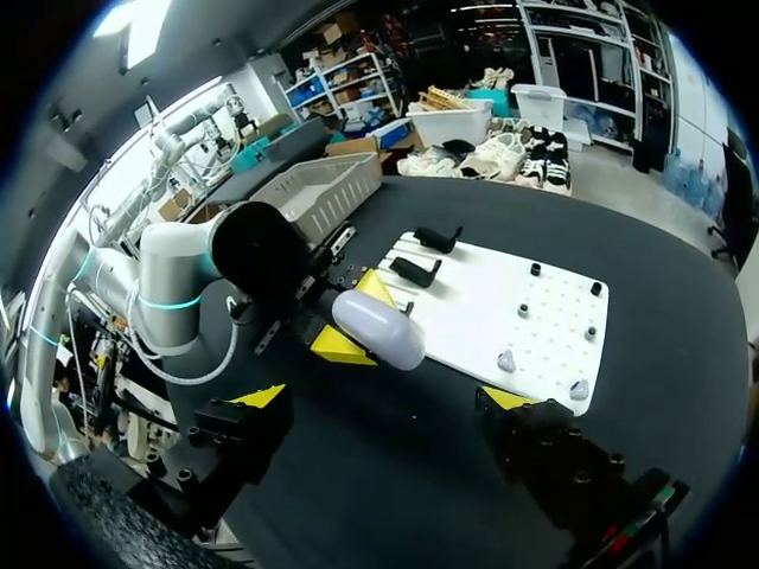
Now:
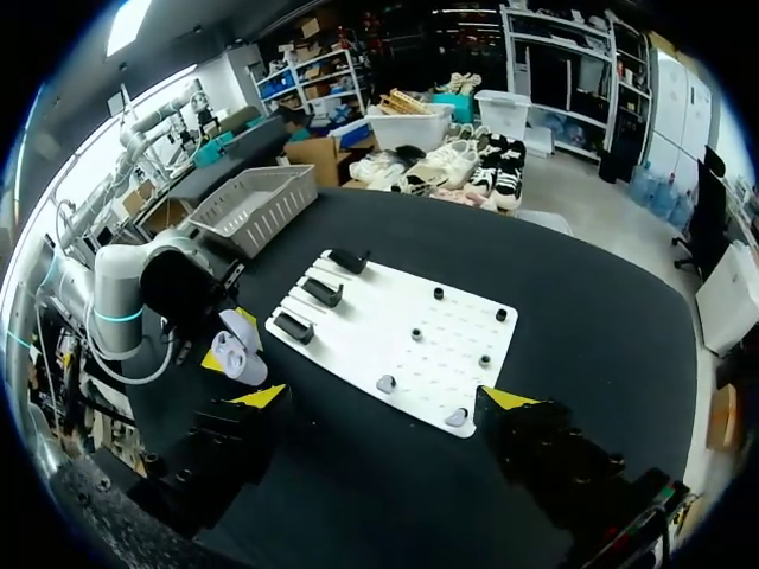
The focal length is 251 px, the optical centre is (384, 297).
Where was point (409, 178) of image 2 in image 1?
[464, 170]
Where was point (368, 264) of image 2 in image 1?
[456, 243]
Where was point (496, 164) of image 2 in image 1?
[544, 155]
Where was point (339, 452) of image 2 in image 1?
[446, 447]
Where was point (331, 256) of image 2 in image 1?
[416, 236]
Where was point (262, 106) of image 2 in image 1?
[293, 113]
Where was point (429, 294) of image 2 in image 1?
[526, 271]
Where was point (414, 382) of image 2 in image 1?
[527, 359]
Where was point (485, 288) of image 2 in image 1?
[573, 265]
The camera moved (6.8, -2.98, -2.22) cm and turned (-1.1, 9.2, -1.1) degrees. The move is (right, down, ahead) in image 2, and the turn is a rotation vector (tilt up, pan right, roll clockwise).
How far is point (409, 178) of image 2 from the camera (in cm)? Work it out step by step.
Same point in image 1: (464, 170)
Lens distortion: too large to triangulate
Depth by eye ~ 76.1 cm
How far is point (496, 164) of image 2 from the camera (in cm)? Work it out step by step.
Same point in image 1: (544, 155)
Lens distortion: too large to triangulate
Depth by eye ~ 78.5 cm
